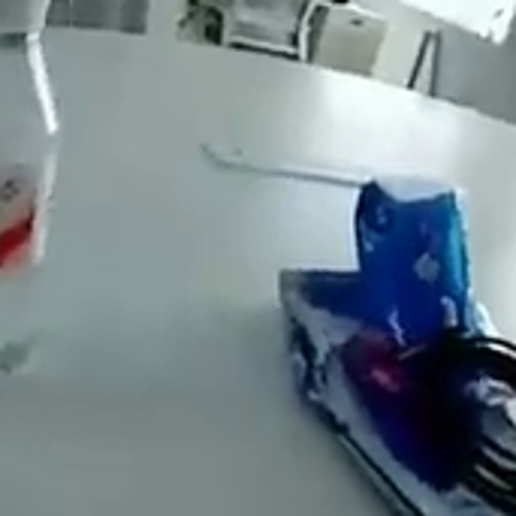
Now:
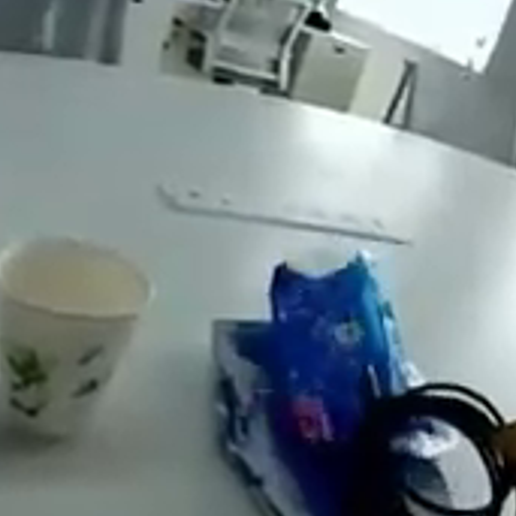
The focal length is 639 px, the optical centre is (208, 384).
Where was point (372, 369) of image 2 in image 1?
[453, 307]
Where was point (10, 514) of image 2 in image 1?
[82, 467]
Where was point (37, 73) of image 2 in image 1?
[64, 43]
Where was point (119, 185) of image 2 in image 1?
[160, 145]
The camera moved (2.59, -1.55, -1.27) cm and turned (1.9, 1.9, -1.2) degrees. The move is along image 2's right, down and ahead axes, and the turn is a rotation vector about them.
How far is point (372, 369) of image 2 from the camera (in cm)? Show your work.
In image 1: (453, 307)
Lens distortion: too large to triangulate
Estimated depth ≈ 34.6 cm
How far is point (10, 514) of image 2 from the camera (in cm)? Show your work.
In image 1: (82, 467)
Lens distortion: too large to triangulate
Estimated depth ≈ 26.8 cm
